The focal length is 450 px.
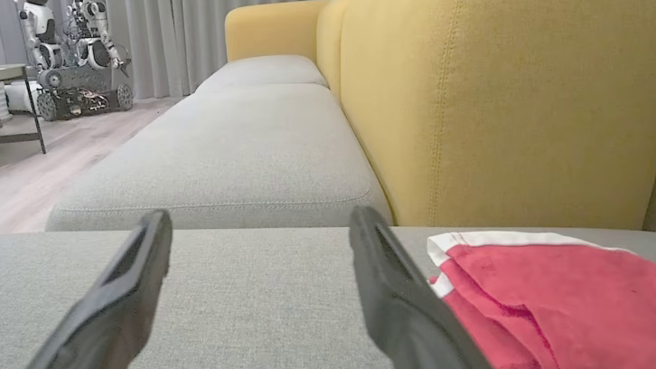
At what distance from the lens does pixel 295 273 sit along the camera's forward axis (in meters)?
0.38

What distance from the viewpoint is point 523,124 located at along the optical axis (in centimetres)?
57.9

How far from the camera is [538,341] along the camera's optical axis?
20.3 centimetres

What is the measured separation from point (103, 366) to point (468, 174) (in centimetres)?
58.2

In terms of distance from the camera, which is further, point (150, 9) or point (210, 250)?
point (150, 9)

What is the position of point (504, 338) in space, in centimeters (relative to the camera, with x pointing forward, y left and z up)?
(21.4, -7.8, -6.9)

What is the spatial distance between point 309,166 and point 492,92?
294 mm

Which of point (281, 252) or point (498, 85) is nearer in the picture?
point (281, 252)

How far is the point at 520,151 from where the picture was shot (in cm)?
59.2

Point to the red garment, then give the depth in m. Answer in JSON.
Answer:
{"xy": [624, 350], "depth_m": 0.209}

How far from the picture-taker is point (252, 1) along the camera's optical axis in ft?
11.80

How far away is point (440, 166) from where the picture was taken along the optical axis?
616 mm

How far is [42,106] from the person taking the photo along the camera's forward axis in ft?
9.93

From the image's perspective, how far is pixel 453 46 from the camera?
1.851ft

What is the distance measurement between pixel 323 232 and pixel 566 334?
0.989ft

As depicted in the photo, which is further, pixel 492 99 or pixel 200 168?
pixel 200 168

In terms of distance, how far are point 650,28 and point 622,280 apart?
414 millimetres

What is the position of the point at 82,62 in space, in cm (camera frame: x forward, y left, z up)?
(316.1, 187.0, 93.8)
